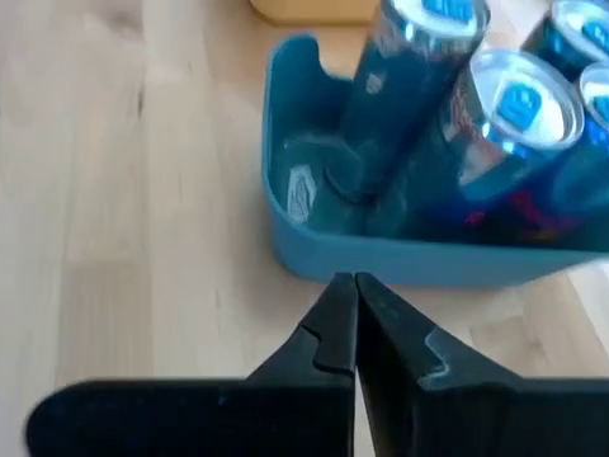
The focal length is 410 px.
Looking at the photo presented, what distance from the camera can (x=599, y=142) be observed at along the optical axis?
0.163m

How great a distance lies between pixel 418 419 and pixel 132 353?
194mm

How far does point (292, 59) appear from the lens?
0.251 m

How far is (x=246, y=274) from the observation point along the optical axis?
0.824 feet

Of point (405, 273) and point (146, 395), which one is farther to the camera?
point (405, 273)

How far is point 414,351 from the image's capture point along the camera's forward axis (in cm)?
6.7

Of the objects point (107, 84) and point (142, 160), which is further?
point (107, 84)

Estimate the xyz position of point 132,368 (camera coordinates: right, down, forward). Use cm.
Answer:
(-8.9, 7.3, 21.6)

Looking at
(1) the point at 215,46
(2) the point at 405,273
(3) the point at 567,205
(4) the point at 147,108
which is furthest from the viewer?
(1) the point at 215,46

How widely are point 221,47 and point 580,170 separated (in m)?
0.287

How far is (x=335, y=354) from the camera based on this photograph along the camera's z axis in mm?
65

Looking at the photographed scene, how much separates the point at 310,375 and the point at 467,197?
14.8cm

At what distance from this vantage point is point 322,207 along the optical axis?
0.917 ft

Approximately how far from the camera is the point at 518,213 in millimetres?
207

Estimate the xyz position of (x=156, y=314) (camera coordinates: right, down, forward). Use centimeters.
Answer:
(-8.2, 4.8, 23.2)

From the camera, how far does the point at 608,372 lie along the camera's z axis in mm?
258

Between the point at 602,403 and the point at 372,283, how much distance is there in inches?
2.56
